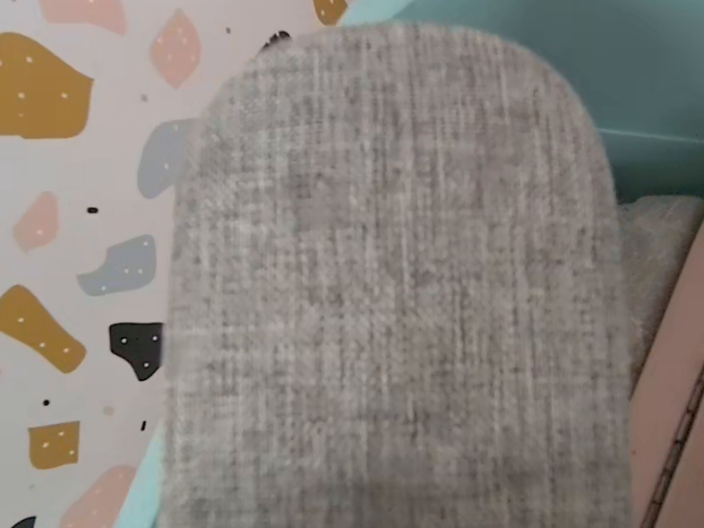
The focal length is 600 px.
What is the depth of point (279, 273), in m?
0.071
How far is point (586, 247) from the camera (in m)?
0.074
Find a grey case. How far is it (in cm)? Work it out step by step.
Position in the image: (398, 440)
Endpoints: (165, 444), (629, 444)
Size in the image = 629 − 165 = 464 px
True size ≈ 5.5 cm
Depth = focal length × true size ÷ size in the image = 600 × 5.5 ÷ 464 = 7.1 cm
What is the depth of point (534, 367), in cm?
7.2
